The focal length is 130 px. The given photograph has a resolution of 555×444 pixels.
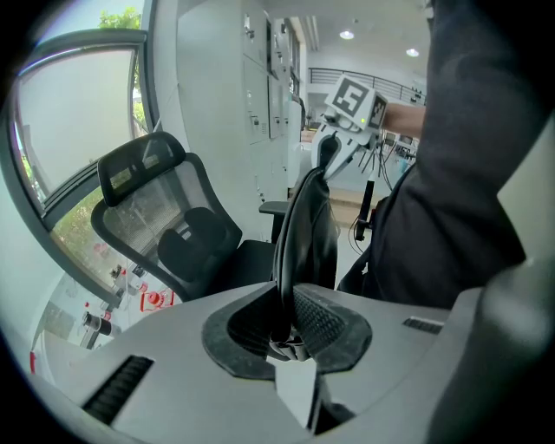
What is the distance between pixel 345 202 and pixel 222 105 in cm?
160.5

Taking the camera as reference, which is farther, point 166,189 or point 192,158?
point 192,158

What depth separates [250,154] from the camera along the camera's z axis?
628mm

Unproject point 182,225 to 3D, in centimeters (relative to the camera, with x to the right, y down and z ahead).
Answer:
(-40.1, 2.2, 46.9)

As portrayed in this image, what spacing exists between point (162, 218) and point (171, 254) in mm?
141

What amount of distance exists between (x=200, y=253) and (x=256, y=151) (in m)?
0.603

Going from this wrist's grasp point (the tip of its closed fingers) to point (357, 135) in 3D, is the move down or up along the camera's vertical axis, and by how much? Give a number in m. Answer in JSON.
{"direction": "up", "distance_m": 0.208}

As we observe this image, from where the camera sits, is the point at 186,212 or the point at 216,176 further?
the point at 216,176

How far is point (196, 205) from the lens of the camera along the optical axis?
53.0 centimetres

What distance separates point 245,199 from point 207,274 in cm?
48.6

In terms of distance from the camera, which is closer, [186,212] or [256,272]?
[186,212]

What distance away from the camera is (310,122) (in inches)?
181.73

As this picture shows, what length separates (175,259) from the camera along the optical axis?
1.385 feet

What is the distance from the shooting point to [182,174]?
0.480m

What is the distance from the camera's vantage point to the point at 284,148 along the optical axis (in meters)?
1.177

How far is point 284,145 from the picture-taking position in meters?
1.185

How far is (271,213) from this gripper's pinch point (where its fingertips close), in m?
0.477

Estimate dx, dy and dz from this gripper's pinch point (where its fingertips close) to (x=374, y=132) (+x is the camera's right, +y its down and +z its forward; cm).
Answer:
(16.0, -21.1, 6.6)

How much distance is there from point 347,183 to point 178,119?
2.171 metres

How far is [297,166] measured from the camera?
160.9cm

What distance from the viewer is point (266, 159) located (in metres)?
0.845

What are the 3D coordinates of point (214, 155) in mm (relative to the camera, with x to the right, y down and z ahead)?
(-372, -373, 660)

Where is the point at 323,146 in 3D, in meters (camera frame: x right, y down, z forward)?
(0.094, -0.161, 0.253)

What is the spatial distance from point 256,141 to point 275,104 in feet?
1.313

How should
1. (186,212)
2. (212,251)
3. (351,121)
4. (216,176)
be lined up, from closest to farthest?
(351,121)
(186,212)
(212,251)
(216,176)

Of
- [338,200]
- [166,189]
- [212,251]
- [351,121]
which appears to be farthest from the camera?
[338,200]

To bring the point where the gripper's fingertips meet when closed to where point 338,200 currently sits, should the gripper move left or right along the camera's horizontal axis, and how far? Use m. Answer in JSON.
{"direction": "right", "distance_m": 0.751}
